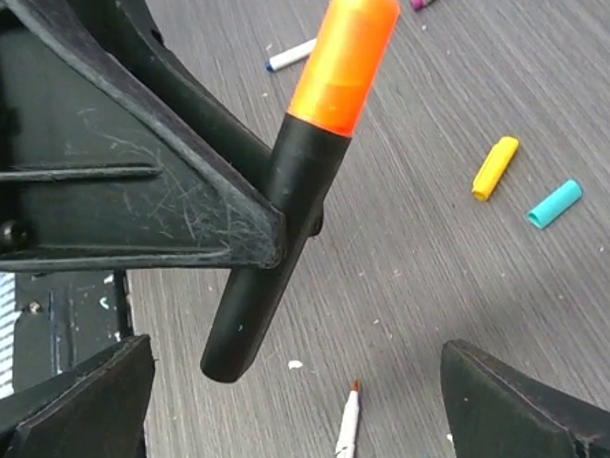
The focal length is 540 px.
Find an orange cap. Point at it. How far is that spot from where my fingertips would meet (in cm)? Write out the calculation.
Where the fingertips would meet: pixel (294, 349), depth ≈ 14.9 cm
Orange cap: pixel (362, 11), depth ≈ 11.7 cm
Forward = object depth − fingertip depth = 11.7 − 14.9 = -3.2 cm
Right of the fingertips ≈ 1.5 cm
Down from the fingertips ≈ -7.8 cm
Total distance = √(forward² + right² + down²) = √((-3.2)² + 1.5² + (-7.8)²) = 8.6 cm
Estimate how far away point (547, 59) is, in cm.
35.7
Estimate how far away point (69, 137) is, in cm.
13.5
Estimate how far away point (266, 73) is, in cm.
46.1
